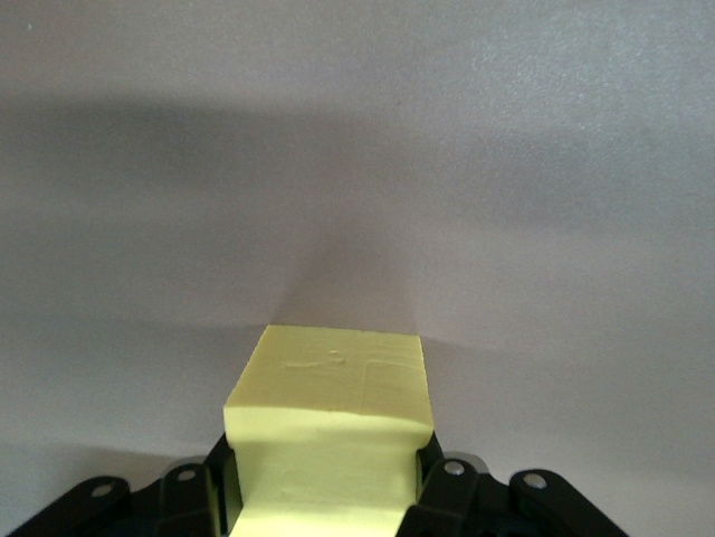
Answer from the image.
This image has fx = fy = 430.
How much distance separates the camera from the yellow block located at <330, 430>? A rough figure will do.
0.13 metres
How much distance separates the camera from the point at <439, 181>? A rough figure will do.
0.15 metres
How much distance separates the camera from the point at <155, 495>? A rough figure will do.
0.11 metres
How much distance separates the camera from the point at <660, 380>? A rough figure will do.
0.18 metres
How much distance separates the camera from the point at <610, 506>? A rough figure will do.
0.20 metres
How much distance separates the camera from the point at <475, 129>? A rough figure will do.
0.15 metres
